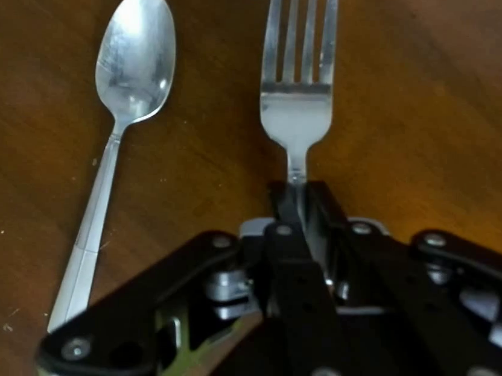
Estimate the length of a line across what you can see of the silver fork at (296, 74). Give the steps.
Physical span ~ 2.8 cm
Endpoints: (261, 73), (332, 77)
Span in the image = sqrt((332 - 261)**2 + (77 - 73)**2) = 71 px
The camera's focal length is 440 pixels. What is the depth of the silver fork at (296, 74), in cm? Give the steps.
Distance from the camera = focal length * physical span / span in the image = 440 * 2.8 / 71 = 17.4 cm
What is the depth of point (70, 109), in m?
0.201
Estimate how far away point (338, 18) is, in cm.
19.8
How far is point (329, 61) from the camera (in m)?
0.177
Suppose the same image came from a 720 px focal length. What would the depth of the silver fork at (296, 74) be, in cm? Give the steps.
Distance from the camera = focal length * physical span / span in the image = 720 * 2.8 / 71 = 28.4 cm
